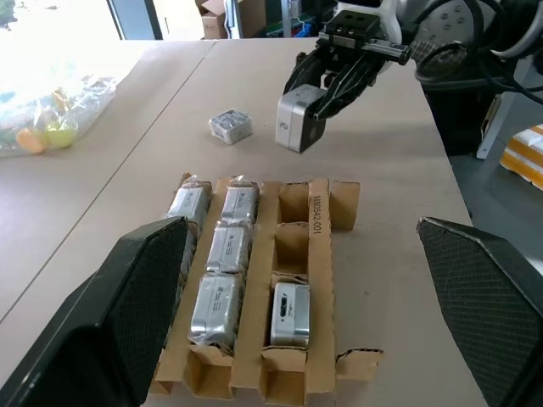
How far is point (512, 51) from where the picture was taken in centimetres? Around 30.5 centimeters
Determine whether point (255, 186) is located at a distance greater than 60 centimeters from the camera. Nope
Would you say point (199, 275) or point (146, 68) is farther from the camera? Point (146, 68)
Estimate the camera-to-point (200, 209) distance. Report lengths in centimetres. Around 27.8 centimeters
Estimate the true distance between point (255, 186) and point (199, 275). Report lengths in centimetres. Around 8.8 centimeters
